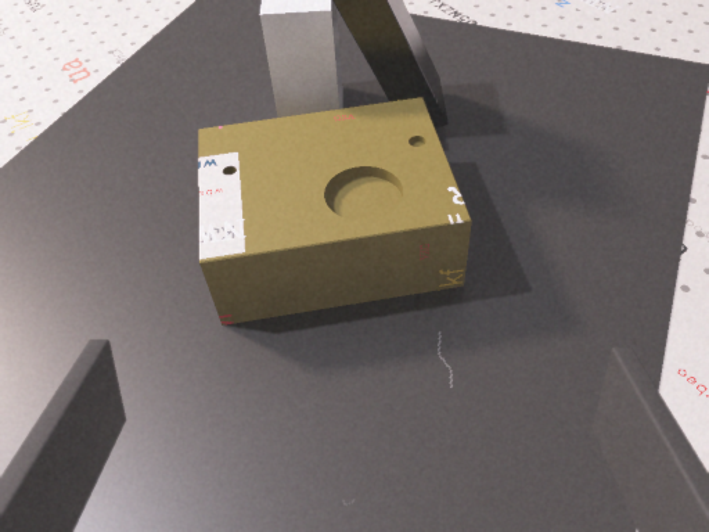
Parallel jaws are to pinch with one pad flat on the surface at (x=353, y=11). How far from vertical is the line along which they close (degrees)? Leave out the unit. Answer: 90
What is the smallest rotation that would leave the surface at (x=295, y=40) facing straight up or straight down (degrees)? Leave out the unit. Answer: 90
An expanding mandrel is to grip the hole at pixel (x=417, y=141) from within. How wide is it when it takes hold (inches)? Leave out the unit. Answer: 0.3
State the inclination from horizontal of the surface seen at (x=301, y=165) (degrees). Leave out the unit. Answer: 0
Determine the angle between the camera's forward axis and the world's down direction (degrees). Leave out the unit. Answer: 41
